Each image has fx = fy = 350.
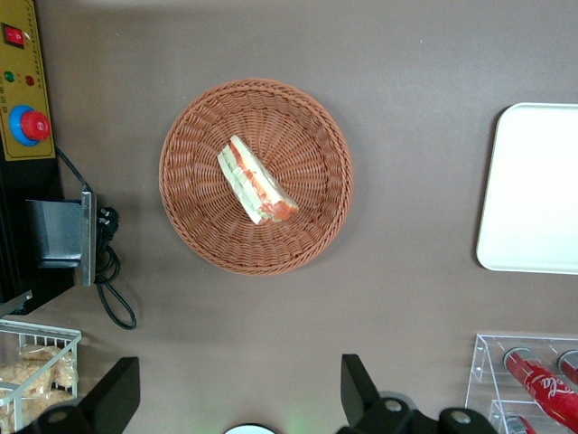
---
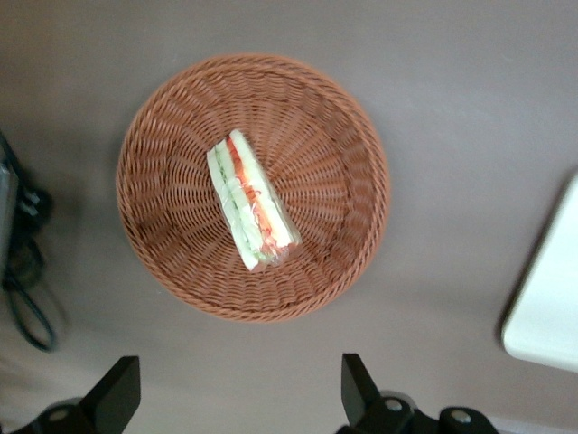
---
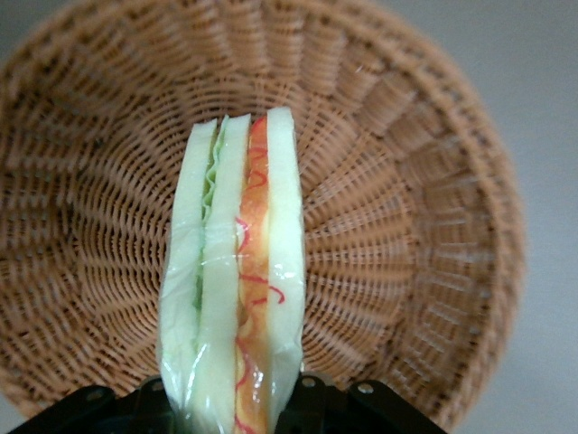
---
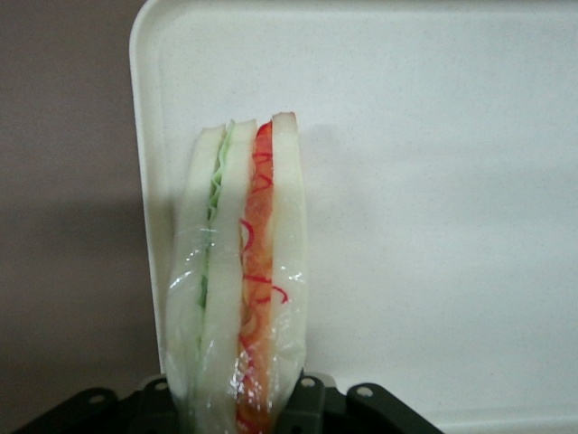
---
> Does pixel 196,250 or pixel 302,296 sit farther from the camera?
pixel 302,296
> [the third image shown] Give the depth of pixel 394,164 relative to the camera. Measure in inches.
7.7 inches
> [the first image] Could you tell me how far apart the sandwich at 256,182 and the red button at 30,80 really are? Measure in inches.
14.8 inches
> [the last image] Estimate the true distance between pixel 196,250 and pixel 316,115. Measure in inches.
3.9 inches
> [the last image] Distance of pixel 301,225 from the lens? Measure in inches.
6.8 inches
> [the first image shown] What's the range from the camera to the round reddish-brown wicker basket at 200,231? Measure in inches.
22.4 inches
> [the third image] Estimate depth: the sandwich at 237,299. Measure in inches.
4.6 inches
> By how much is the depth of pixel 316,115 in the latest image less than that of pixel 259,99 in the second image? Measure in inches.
7.7 inches
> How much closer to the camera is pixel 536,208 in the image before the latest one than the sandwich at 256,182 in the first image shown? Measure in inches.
10.2 inches
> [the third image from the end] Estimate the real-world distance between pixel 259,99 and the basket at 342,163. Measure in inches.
4.7 inches
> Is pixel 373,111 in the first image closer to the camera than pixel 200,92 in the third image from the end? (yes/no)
no
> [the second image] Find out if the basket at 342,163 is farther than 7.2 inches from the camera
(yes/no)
yes
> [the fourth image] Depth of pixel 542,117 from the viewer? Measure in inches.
7.8 inches
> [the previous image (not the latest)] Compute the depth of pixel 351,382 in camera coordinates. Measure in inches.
8.8 inches
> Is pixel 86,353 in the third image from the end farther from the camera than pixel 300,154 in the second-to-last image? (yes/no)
yes
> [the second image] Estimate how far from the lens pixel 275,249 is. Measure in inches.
12.2 inches
